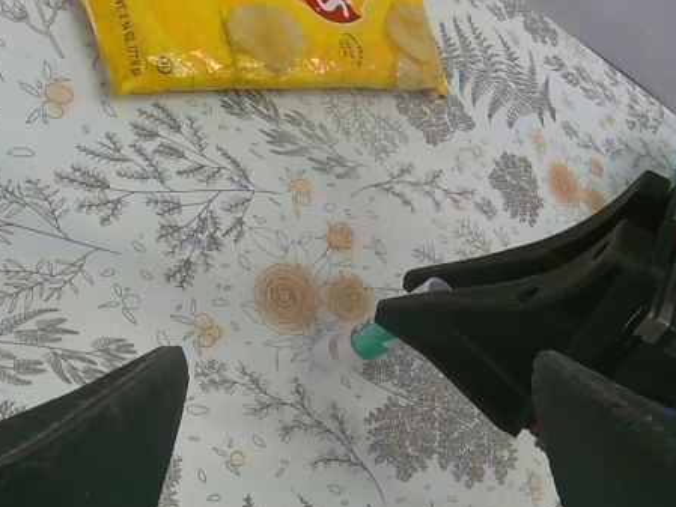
The surface at <331, 432> lies at roughly 324mm from the camera.
Checking the surface at <304, 106> against the surface at <545, 113>, the farther from the camera turns out to be the surface at <545, 113>.
Relative to the camera, the surface at <542, 42> sits at a depth of 554mm.
The distance between the lens and the surface at <106, 190> is 307mm.
